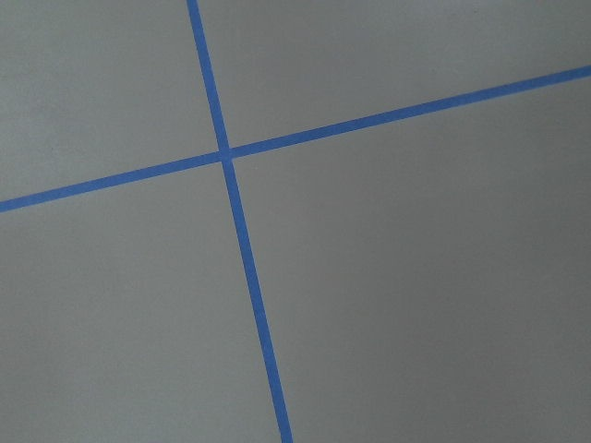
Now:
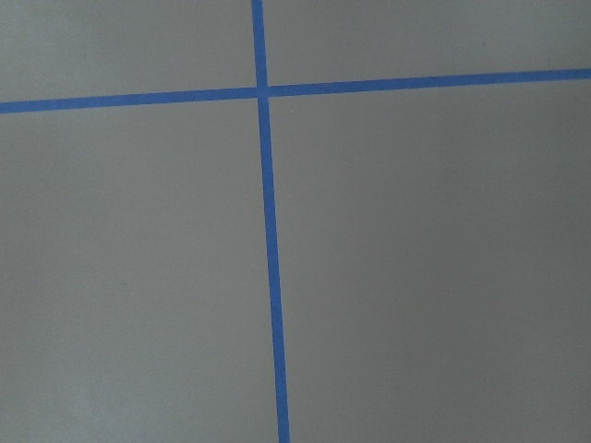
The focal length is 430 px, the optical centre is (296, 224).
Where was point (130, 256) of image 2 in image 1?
[120, 336]
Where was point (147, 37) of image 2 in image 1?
[108, 122]
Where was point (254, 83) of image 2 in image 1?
[216, 148]
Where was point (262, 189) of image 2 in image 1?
[239, 249]
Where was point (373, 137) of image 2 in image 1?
[340, 180]
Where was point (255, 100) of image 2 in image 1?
[219, 163]
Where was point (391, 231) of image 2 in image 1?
[374, 270]
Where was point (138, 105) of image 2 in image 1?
[107, 188]
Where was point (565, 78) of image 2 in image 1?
[521, 90]
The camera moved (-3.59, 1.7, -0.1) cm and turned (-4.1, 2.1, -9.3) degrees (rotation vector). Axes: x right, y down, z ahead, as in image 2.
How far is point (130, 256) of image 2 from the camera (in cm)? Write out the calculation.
Same point in image 1: (120, 336)
Lens distortion: small
With the camera's turn undone = (120, 336) rotated by (4.1, -2.1, 9.3) degrees = (90, 274)
Shift in x = 90 − 130 = -40 px
Pixels from centre = 90 − 296 = -206 px
Depth = (focal length × move right − pixels from centre × move ahead) ÷ shift = (430 × (-3.59) − (-206) × (-0.1)) ÷ (-40) = (-1543.7 − 20.6) ÷ (-40) = -1564.3 ÷ (-40) = 39.1 cm
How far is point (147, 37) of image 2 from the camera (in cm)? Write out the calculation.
Same point in image 1: (108, 122)
Lens distortion: small
With the camera's turn undone = (108, 122) rotated by (4.1, -2.1, 9.3) degrees = (107, 55)
Shift in x = 107 − 147 = -40 px
Pixels from centre = 107 − 296 = -189 px
Depth = (focal length × move right − pixels from centre × move ahead) ÷ shift = (430 × (-3.59) − (-189) × (-0.1)) ÷ (-40) = (-1543.7 − 18.9) ÷ (-40) = -1562.6 ÷ (-40) = 39.1 cm
